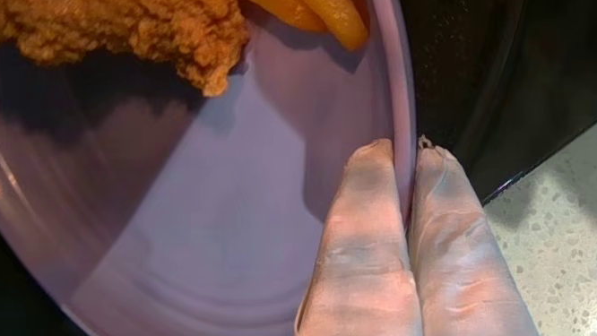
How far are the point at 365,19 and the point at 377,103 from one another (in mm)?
19

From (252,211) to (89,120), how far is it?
0.07 meters

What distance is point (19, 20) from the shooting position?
159 mm

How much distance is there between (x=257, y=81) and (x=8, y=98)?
0.326 ft

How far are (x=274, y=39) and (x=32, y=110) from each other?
10.3 centimetres

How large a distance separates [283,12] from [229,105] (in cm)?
4.3

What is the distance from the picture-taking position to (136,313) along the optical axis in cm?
19.9

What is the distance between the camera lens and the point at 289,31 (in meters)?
0.15

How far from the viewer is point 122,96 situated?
0.649ft

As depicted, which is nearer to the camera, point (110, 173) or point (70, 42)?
point (70, 42)

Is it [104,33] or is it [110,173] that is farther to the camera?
[110,173]

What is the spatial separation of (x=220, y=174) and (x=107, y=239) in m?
0.06

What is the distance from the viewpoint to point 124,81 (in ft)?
0.64

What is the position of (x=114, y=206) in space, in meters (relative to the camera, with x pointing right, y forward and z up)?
(-0.065, 0.210, -0.014)

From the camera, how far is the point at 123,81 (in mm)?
196

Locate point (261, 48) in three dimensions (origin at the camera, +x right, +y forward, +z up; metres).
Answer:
(-0.010, 0.160, 0.032)

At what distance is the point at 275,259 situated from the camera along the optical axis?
17.4cm

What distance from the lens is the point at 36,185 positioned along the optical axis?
213 mm

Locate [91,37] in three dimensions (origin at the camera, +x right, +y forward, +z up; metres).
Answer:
(-0.054, 0.159, 0.035)

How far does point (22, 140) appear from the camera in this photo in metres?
0.21

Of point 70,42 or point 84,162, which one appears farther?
point 84,162
